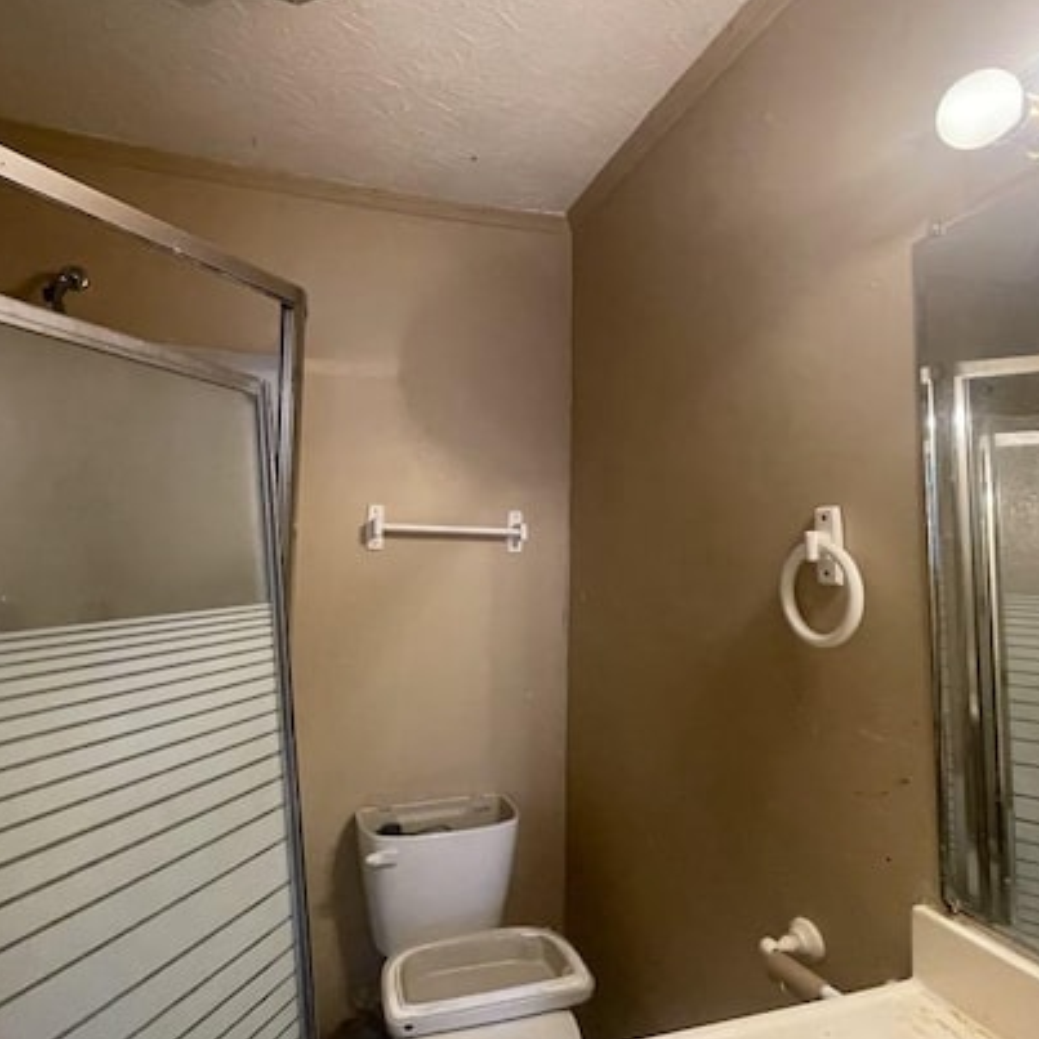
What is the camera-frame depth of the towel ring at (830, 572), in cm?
111.9
